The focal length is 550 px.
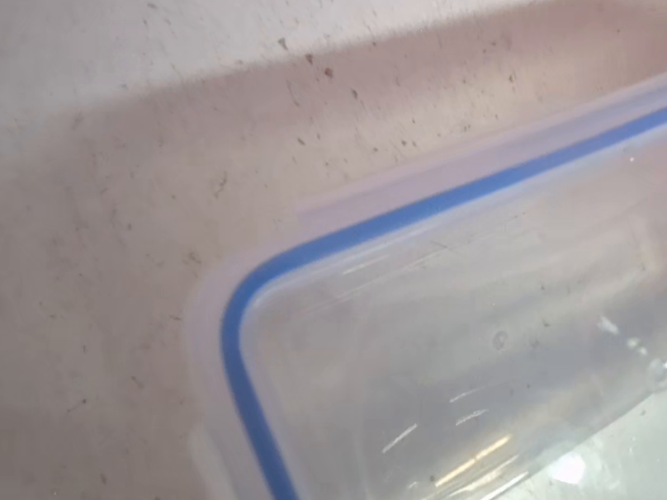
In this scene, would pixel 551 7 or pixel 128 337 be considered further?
pixel 551 7

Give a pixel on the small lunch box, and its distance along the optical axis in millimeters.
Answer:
(535,395), 142 millimeters

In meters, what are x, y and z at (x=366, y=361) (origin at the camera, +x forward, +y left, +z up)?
(0.135, -0.009, -0.025)

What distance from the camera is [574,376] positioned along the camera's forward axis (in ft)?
0.473

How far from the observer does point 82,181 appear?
128 mm

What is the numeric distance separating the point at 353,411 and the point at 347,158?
0.187 feet

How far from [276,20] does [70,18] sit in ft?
0.130

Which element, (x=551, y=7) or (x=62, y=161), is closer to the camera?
(x=62, y=161)

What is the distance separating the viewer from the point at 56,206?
0.127m

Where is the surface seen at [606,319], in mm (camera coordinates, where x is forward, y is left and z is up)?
(147, -79, -19)

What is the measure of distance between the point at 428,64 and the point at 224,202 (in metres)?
0.060

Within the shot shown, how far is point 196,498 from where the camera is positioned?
12.8 centimetres

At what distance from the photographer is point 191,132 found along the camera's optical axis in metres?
0.133

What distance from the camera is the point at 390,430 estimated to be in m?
0.135

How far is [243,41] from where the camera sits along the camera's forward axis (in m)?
0.136

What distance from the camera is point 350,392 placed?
0.134 m

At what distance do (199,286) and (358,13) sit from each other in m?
0.071
